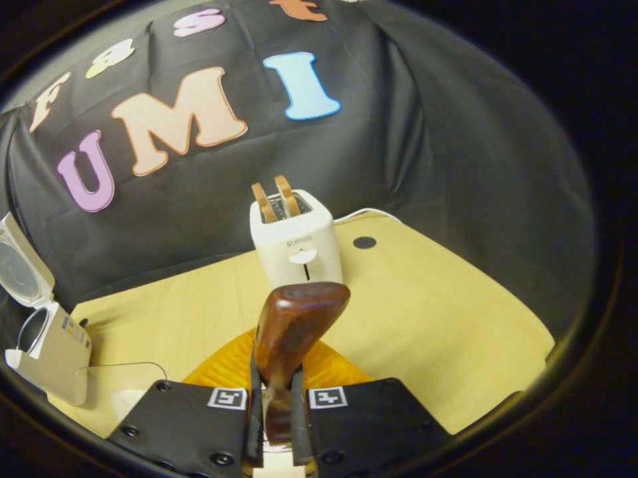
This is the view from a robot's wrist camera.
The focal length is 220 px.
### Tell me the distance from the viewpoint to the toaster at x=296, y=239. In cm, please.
29.0

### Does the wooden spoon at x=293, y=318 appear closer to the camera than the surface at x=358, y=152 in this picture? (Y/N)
Y.

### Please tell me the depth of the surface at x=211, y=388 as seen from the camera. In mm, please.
56

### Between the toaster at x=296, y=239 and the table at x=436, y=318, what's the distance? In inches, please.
10.6

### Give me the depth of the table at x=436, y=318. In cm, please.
28.7

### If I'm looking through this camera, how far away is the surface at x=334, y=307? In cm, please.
7.5

